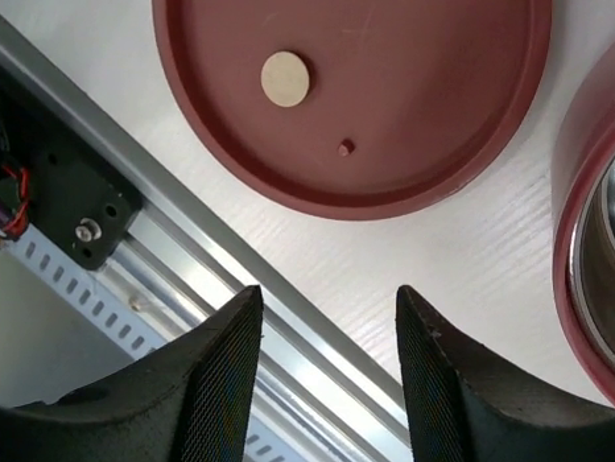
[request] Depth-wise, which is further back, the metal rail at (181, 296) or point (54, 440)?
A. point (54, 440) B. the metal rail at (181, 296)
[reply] B. the metal rail at (181, 296)
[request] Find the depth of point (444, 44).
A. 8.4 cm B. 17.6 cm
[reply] B. 17.6 cm
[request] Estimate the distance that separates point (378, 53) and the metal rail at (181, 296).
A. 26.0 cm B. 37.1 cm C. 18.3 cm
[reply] C. 18.3 cm
